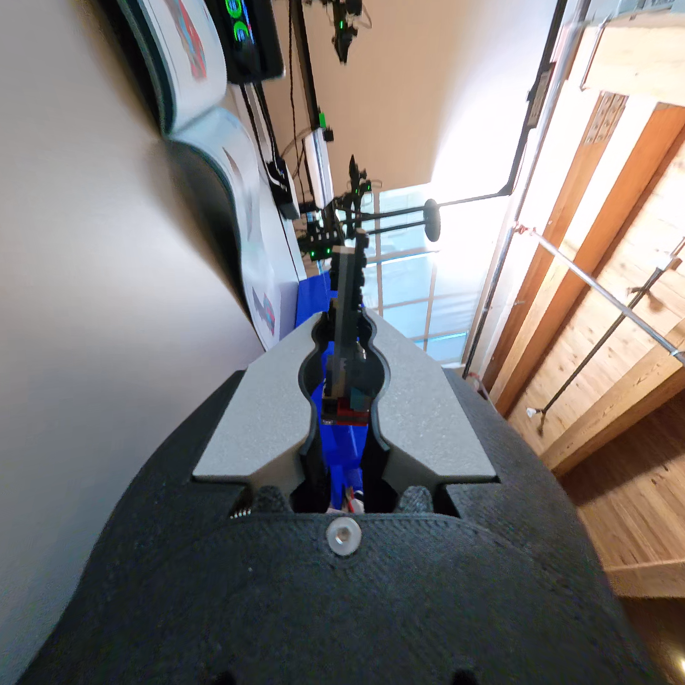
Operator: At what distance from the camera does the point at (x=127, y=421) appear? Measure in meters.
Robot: 0.086 m
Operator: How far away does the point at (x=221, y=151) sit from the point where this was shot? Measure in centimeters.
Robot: 16.2 cm
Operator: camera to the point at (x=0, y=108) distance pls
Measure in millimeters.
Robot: 66 mm
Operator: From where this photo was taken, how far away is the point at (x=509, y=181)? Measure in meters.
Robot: 1.641 m
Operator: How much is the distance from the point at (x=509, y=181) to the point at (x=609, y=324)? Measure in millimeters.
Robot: 2197 mm
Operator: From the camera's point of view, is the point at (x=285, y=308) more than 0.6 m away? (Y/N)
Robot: N
